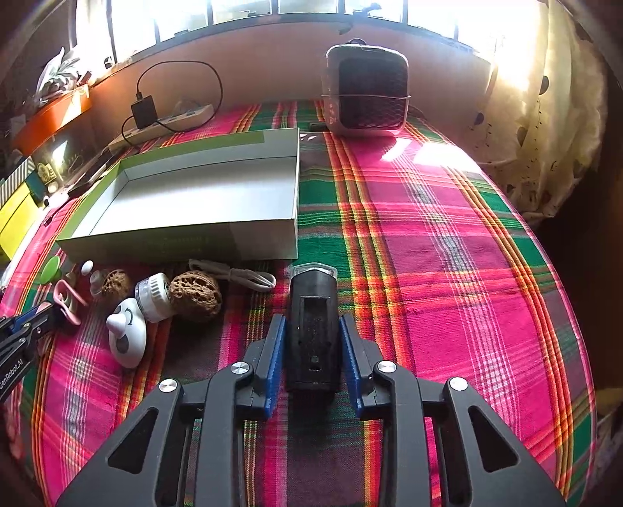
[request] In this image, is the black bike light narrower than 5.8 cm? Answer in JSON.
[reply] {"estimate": true}
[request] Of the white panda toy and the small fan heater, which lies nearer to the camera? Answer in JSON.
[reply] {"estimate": "white panda toy"}
